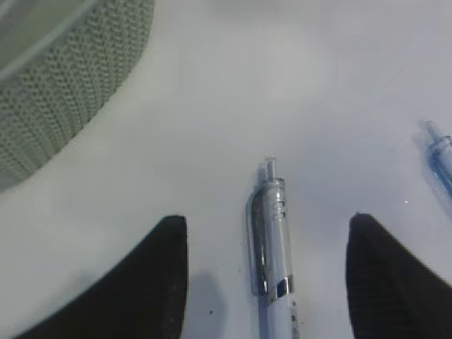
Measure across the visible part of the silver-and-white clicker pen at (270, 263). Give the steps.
Physical span ~ 1.8 cm
Edges: (249, 266), (290, 262)
Apparent span = sqrt((290 - 249)**2 + (266 - 262)**2) = 41 px
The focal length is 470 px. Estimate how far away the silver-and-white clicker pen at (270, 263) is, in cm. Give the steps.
Depth = focal length * physical span / apparent span = 470 * 1.8 / 41 = 20.6 cm
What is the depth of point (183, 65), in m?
0.247
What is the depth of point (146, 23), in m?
0.217
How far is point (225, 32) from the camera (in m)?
0.260
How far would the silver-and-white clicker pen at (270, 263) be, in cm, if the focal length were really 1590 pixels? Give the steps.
Depth = focal length * physical span / apparent span = 1590 * 1.8 / 41 = 69.8 cm
